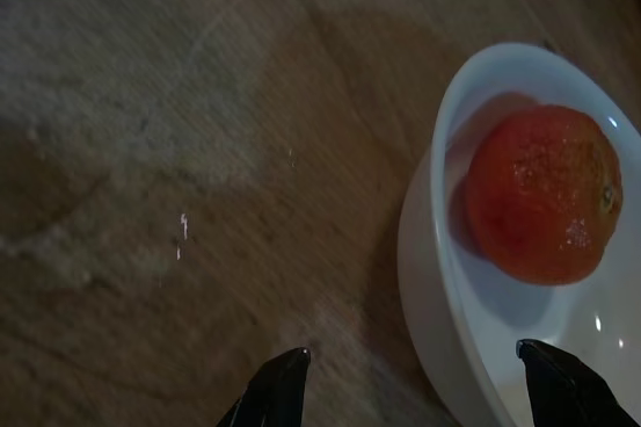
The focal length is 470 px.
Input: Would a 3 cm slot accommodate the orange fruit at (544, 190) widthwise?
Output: Nope
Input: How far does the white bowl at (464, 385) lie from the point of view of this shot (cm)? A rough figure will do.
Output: I'd estimate 11 cm.
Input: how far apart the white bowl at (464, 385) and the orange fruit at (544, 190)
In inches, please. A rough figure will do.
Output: About 3 in.
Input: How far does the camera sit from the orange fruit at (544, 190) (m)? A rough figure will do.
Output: 0.14 m, roughly.
